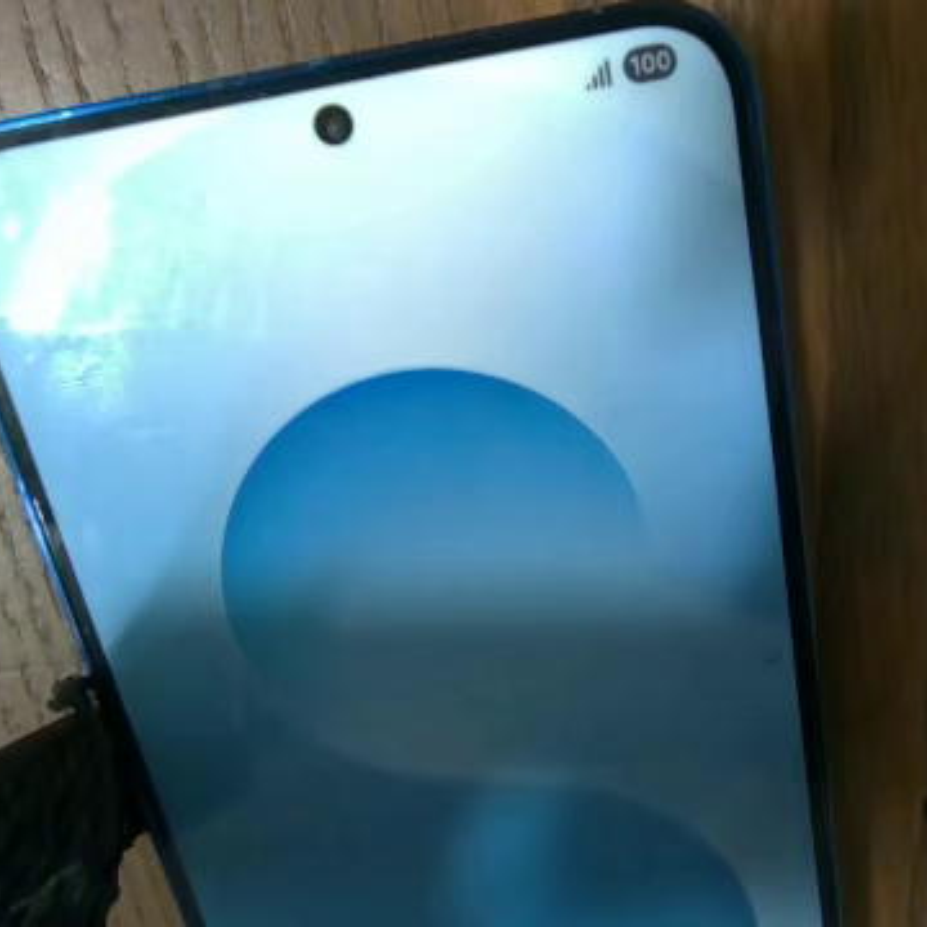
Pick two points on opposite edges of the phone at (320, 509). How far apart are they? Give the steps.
Actual size ≈ 7.6 cm
Opposite edges: (42, 541), (795, 457)
Size in pixels = √((795 − 42)² + (541 − 457)²) = 758 px
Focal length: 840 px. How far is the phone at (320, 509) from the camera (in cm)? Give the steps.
Distance = focal length × actual size / size in pixels = 840 × 7.6 / 758 = 8.4 cm
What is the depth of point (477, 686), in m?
0.090
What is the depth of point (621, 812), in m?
0.095
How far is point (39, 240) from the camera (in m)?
0.074
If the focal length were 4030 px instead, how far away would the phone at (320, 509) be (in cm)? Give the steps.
Distance = focal length × actual size / size in pixels = 4030 × 7.6 / 758 = 40.4 cm
